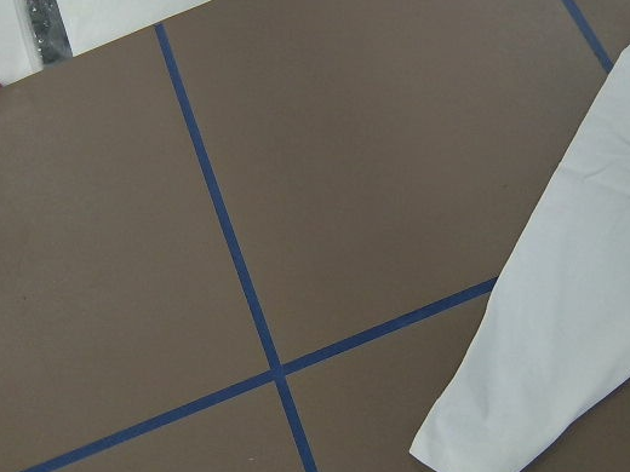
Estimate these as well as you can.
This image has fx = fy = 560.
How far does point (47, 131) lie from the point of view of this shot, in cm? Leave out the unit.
61.3
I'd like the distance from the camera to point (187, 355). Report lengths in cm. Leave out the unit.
52.5
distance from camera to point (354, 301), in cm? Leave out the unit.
51.3
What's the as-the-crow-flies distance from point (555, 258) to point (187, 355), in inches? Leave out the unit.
13.6
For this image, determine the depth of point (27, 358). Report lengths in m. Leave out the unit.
0.549
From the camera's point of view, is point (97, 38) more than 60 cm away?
Yes.
